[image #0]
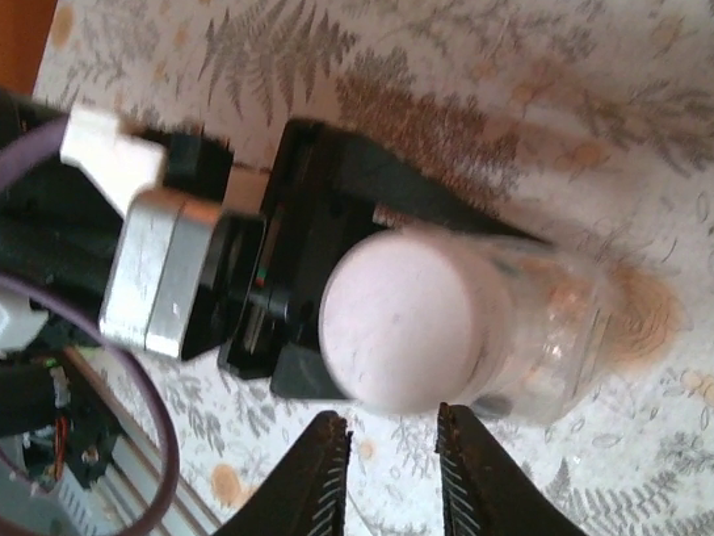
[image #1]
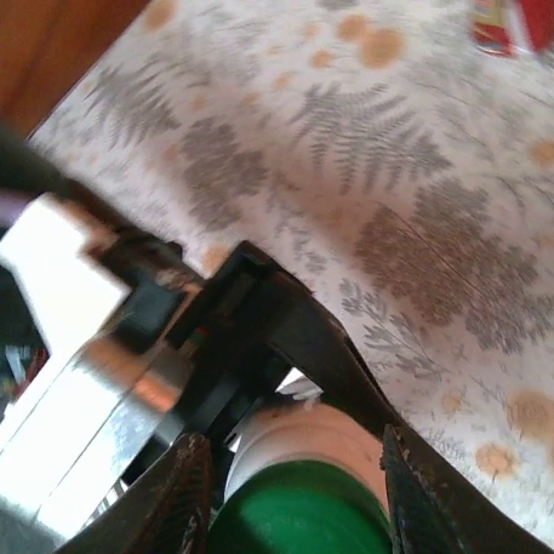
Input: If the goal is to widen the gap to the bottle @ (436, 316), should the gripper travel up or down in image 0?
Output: Down.
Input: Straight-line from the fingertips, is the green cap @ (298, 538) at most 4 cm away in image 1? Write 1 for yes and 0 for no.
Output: 1
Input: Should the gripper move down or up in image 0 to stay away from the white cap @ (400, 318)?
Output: Down.
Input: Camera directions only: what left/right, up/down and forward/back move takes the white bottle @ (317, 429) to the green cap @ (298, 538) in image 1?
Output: Left 0.6 cm / down 0.9 cm / back 3.7 cm.
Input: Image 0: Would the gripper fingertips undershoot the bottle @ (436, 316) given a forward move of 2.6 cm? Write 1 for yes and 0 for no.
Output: 0
